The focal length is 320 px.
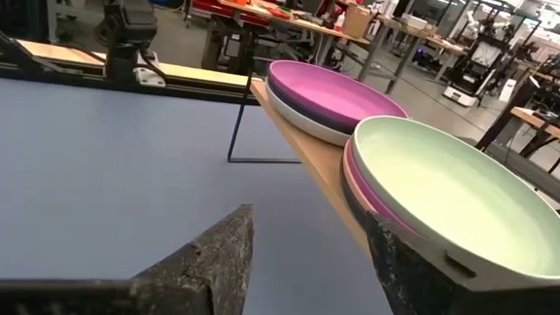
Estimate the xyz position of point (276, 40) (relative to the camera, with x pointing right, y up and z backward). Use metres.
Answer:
(-0.036, 1.166, -3.138)

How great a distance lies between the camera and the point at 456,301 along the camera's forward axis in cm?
5.9

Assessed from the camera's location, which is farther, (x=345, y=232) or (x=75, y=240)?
(x=345, y=232)

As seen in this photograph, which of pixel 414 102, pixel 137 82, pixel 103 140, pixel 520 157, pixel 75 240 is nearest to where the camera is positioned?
pixel 75 240

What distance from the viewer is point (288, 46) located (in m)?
3.72

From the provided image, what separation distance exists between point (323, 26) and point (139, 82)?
3103mm

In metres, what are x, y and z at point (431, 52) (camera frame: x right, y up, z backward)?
(2.456, 1.715, -5.134)

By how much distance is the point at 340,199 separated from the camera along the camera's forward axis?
28.7cm

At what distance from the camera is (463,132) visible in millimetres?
3504

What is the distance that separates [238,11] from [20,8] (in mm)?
1620

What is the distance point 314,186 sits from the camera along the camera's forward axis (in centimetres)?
55.9

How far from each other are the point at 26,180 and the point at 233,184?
261mm

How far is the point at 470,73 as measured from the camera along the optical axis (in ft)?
15.20

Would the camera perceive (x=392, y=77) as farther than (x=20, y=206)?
Yes

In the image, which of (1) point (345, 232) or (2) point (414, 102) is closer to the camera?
(1) point (345, 232)

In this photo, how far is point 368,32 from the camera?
3.61 metres

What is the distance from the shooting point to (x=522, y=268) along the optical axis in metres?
0.24

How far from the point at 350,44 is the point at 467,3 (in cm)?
192.9

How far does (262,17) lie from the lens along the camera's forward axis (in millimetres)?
3023

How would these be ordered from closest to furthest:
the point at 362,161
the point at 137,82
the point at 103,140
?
the point at 362,161, the point at 103,140, the point at 137,82

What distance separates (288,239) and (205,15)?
11.744 ft

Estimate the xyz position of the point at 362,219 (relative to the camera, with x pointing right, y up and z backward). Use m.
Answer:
(0.065, -0.049, -0.249)

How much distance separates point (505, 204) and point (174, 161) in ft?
1.39
